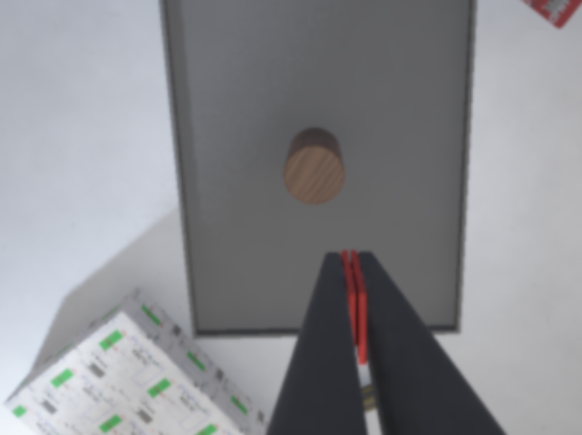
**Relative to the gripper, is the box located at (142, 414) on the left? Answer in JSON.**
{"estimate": true}

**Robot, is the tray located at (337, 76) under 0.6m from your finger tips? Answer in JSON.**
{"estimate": true}

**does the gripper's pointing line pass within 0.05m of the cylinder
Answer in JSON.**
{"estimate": true}

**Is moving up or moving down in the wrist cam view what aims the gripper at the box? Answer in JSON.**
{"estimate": "down"}

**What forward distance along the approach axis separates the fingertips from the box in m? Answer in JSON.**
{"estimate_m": 0.266}

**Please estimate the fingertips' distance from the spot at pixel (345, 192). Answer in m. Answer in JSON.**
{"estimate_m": 0.307}

